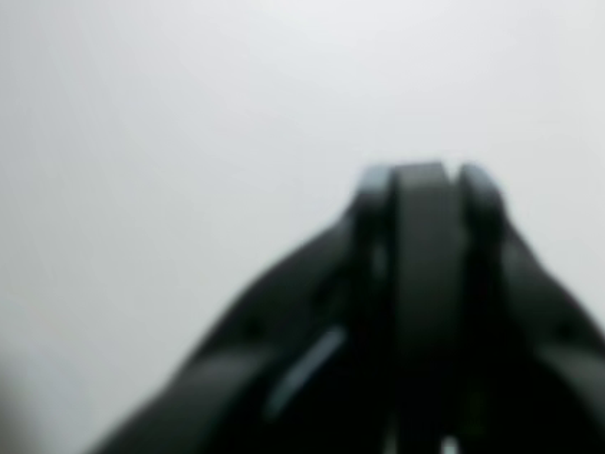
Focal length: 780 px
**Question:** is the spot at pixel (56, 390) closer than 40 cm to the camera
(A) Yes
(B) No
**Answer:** (A)

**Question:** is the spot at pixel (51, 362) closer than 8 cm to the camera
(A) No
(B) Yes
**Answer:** (A)

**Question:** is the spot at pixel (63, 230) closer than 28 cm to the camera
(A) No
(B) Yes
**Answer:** (B)

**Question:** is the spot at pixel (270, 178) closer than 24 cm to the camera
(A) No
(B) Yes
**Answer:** (B)

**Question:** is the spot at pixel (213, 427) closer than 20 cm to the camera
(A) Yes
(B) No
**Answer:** (A)

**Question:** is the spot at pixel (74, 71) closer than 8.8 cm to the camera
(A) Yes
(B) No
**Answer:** (B)

